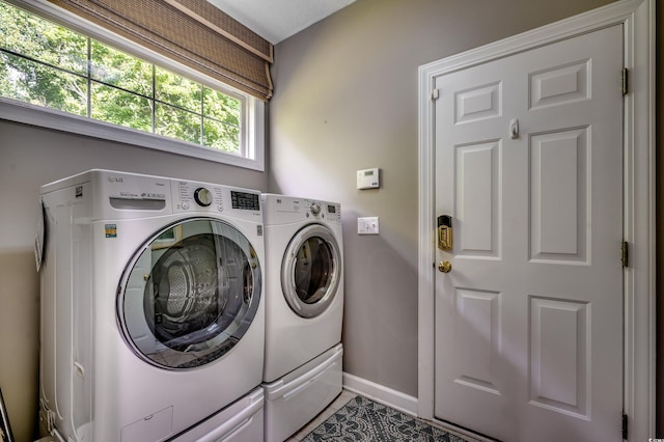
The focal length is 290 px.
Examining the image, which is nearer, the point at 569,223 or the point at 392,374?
the point at 569,223

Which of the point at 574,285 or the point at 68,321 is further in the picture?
the point at 574,285

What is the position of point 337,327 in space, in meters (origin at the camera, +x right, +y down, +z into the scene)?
(0.04, 0.67, 1.84)

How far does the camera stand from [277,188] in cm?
239

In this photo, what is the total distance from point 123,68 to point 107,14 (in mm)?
279

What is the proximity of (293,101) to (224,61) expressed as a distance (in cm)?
54

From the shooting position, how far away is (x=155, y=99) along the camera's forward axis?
186 centimetres

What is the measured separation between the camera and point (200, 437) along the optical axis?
1133mm

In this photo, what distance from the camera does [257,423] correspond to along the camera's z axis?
4.44 ft

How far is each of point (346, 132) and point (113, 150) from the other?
4.49 feet

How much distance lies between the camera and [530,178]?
139cm

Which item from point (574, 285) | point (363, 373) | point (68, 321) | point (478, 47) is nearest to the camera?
point (68, 321)

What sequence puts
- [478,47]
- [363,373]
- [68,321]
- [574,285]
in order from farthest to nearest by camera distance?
1. [363,373]
2. [478,47]
3. [574,285]
4. [68,321]

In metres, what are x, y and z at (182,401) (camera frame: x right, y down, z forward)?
(-0.55, 0.66, 1.07)

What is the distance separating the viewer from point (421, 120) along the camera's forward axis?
1669 mm

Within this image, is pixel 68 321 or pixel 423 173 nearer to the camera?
pixel 68 321

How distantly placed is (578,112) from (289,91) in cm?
183

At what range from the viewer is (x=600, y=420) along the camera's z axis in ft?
4.08

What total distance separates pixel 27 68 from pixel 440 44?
2.11m

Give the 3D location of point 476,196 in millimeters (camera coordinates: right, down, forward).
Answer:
(753, -127, 1518)

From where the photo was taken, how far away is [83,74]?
157cm

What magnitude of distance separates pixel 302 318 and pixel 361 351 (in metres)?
0.58

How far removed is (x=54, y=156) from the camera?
141 cm
